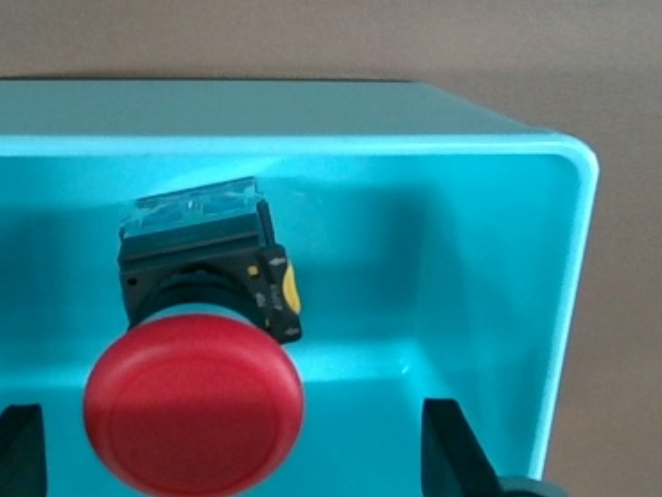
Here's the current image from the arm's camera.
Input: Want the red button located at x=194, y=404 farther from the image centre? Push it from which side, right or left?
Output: Right
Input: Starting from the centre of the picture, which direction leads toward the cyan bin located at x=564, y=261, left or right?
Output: Right
